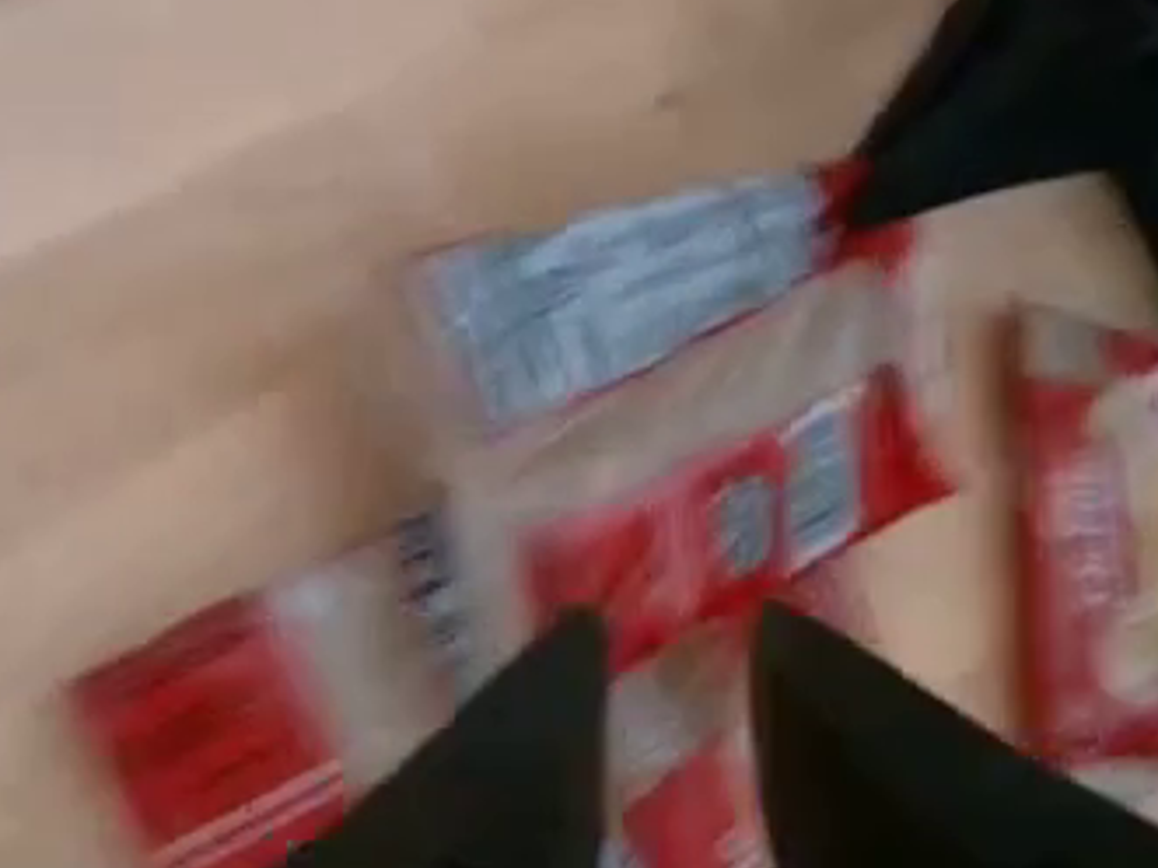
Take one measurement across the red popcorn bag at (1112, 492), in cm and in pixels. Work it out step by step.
Actual size ≈ 15.2 cm
Endpoints: (1105, 330), (1124, 760)
Size in the image = √((1124 − 1105)² + (760 − 330)²) = 430 px
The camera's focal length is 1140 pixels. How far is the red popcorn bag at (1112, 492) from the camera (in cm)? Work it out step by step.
Depth = focal length × actual size / size in the image = 1140 × 15.2 / 430 = 40.3 cm
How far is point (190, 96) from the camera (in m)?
0.253
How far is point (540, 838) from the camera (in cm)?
6.4
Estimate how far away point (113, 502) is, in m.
0.230
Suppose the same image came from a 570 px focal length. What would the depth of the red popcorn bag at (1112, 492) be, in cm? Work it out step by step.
Depth = focal length × actual size / size in the image = 570 × 15.2 / 430 = 20.1 cm
